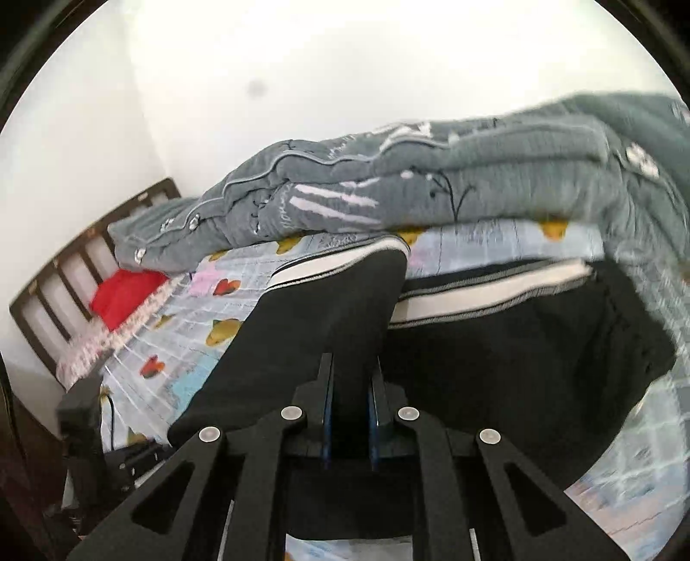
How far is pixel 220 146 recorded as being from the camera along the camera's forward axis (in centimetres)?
81.5

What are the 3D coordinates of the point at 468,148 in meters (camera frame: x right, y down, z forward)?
(0.167, -0.205, 0.309)

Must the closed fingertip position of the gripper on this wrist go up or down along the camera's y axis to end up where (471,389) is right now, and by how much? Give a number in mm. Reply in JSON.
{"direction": "down", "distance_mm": 33}

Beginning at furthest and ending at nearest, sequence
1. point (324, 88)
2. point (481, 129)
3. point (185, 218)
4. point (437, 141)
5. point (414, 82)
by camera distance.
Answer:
point (185, 218) > point (324, 88) > point (414, 82) > point (437, 141) > point (481, 129)

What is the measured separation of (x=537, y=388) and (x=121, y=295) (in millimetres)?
1030

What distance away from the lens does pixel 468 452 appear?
0.063 metres

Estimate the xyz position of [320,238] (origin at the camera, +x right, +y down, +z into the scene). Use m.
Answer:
(-0.056, -0.104, 0.492)

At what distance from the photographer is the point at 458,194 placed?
33.7cm

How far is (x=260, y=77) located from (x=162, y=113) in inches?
23.33

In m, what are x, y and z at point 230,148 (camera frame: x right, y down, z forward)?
(-0.444, -0.539, 0.811)

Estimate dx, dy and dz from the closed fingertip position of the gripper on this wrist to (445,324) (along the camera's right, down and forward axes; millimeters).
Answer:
(86, -9, 103)

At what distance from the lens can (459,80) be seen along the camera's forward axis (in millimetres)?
450

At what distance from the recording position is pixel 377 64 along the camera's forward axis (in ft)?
1.634

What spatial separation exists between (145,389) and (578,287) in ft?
1.881

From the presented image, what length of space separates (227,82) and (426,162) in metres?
0.822

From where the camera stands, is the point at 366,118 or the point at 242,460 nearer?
the point at 242,460

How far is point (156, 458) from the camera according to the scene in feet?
0.567

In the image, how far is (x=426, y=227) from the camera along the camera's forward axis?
40.8 cm

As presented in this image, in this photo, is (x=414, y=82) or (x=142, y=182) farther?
(x=142, y=182)

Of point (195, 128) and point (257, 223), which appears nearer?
point (257, 223)

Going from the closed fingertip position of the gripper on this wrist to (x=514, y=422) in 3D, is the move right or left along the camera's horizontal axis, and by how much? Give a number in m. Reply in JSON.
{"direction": "right", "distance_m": 0.108}

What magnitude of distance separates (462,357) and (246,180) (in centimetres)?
59.9

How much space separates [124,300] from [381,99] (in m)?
0.968

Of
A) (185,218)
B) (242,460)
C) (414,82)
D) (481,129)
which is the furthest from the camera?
(185,218)

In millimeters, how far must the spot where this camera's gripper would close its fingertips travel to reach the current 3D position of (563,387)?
157

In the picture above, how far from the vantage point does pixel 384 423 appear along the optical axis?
77mm

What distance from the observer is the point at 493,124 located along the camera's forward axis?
12.01 inches
